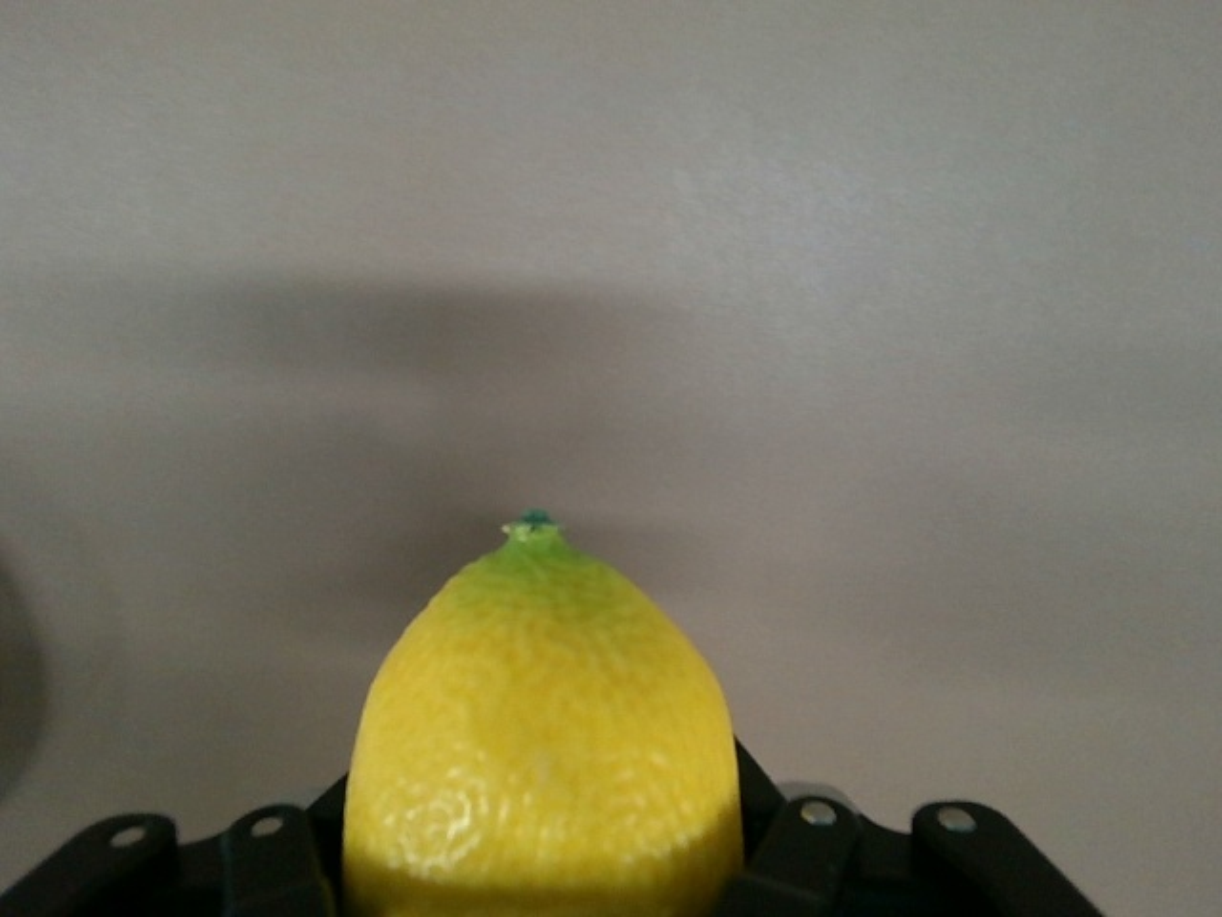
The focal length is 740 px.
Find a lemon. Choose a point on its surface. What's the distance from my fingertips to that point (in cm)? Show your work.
Where the fingertips would meet: pixel (566, 730), depth ≈ 16.4 cm
Lemon: pixel (545, 768), depth ≈ 9.3 cm
Forward = object depth - fingertip depth = 9.3 - 16.4 = -7.1 cm
Right of the fingertips ≈ 0.2 cm
Down from the fingertips ≈ -2.1 cm
Distance = √(forward² + right² + down²) = √((-7.1)² + 0.2² + (-2.1)²) = 7.4 cm
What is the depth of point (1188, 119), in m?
0.25
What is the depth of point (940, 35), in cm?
24.3
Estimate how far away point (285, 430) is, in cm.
28.2
